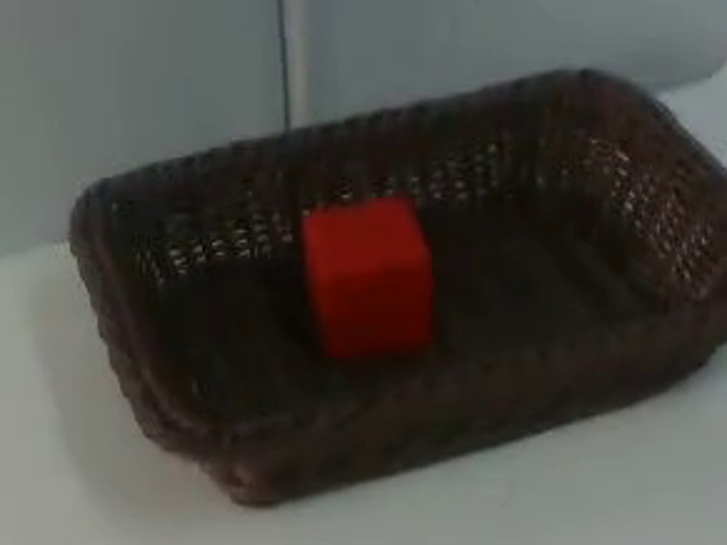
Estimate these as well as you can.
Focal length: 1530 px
Measured from the camera, pixel column 615, row 448 is 0.679 m away.
The depth of pixel column 508, row 123 exceeds that of pixel column 520, row 418 by 0.106 m.
The depth of pixel column 163, row 136 is 0.782 m.
